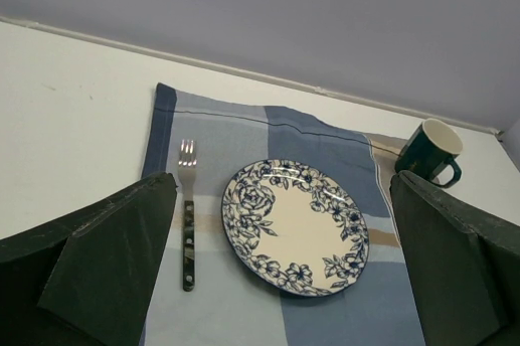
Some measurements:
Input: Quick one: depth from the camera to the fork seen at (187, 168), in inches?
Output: Somewhere near 21.5 inches.
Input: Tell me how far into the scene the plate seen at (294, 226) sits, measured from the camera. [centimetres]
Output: 54.6 centimetres from the camera.
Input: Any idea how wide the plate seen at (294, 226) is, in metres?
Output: Around 0.214 metres, I'd say.
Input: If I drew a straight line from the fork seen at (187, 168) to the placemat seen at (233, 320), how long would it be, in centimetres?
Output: I get 21.2 centimetres.
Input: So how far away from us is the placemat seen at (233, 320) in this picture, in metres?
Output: I'd estimate 0.429 metres.
